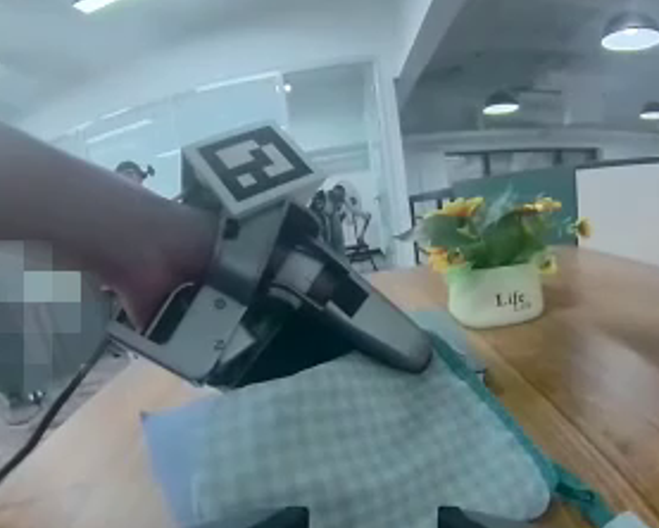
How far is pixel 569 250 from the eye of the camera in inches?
31.60

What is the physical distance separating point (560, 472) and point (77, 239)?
0.994ft

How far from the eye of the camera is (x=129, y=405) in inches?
15.75

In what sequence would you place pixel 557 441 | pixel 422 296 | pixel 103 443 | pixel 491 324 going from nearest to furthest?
1. pixel 557 441
2. pixel 103 443
3. pixel 491 324
4. pixel 422 296

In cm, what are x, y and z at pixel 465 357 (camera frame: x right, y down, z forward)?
(13.8, 9.4, 34.0)

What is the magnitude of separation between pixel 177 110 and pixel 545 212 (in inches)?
154.64

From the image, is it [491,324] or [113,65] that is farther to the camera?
[113,65]

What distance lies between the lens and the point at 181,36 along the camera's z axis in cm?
331.5

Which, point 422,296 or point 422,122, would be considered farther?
point 422,122

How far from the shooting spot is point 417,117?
4682 millimetres

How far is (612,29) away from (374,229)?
2.842 m

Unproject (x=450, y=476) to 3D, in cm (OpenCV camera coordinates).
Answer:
(6.2, 10.9, 15.7)

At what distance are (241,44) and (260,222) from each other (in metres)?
3.868

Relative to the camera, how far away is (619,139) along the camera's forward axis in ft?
14.607

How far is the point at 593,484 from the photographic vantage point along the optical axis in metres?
0.154

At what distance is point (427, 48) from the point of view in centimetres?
267.3

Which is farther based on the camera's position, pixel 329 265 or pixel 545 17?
pixel 545 17

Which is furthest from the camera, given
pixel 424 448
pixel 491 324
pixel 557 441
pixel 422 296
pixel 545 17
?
pixel 545 17

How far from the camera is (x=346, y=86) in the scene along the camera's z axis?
3.587 meters

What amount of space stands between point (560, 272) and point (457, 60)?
474.0 centimetres

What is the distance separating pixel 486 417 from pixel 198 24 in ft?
13.726

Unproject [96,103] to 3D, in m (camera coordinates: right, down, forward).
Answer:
(-2.493, -1.779, 3.529)

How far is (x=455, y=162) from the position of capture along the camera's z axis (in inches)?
190.32
